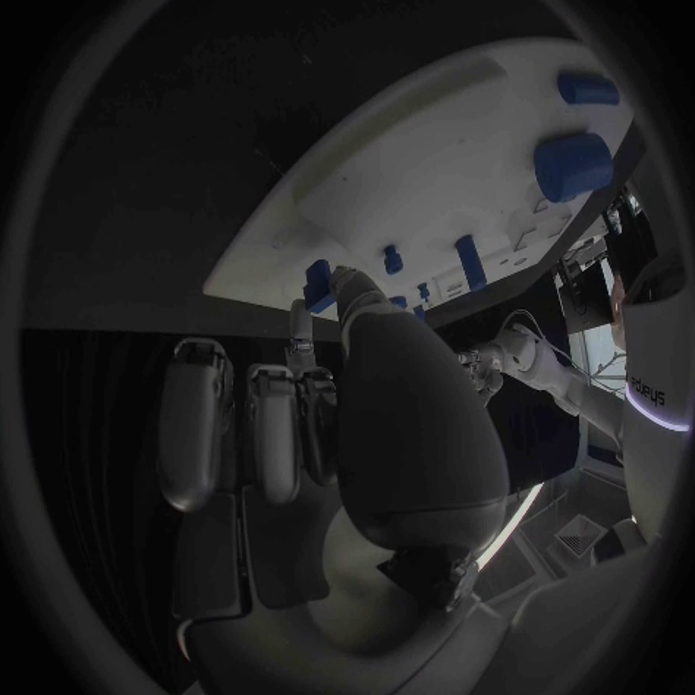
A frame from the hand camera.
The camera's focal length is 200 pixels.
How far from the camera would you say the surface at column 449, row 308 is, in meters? approximately 0.474 meters
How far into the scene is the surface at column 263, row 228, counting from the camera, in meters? approximately 0.106 meters
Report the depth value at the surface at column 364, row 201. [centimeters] approximately 9.1 centimeters
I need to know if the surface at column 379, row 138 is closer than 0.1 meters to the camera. yes
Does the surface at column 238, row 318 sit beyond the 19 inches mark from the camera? no
